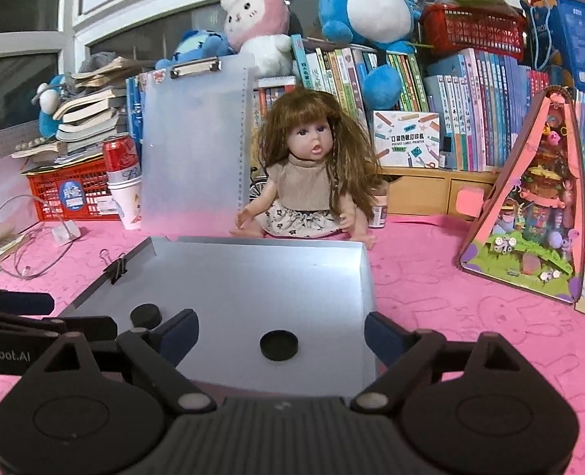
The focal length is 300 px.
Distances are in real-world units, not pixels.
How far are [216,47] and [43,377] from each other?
0.62m

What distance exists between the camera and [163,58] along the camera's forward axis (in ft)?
2.36

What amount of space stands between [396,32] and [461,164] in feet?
0.93

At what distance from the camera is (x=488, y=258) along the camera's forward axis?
1.083 feet

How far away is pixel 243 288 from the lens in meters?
0.34

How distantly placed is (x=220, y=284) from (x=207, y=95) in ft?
1.11

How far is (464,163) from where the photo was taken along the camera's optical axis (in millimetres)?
475

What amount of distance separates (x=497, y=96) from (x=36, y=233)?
3.420 feet

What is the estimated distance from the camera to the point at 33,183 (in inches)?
23.87

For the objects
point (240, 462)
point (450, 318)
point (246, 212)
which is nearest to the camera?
point (240, 462)

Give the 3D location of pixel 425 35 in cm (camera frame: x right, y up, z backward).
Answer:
(28.0, 42.0, -48.7)

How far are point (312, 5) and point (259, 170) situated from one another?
0.46 meters

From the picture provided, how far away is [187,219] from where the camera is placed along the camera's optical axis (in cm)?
51.0

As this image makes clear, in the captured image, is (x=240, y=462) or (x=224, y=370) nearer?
(x=240, y=462)

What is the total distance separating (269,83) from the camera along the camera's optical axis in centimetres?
48.3

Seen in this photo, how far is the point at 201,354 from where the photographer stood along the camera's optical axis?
0.25 m

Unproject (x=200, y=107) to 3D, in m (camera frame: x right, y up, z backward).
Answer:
(-0.161, 0.230, -0.484)

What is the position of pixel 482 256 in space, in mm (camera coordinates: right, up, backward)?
(242, -24, -334)

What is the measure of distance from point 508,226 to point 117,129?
683mm

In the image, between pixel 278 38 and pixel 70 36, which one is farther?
pixel 70 36

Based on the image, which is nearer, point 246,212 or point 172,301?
point 172,301

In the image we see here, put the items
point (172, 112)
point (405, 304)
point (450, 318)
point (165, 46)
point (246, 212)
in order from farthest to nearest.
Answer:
point (165, 46) > point (172, 112) > point (246, 212) > point (405, 304) > point (450, 318)

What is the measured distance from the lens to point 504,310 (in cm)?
27.6
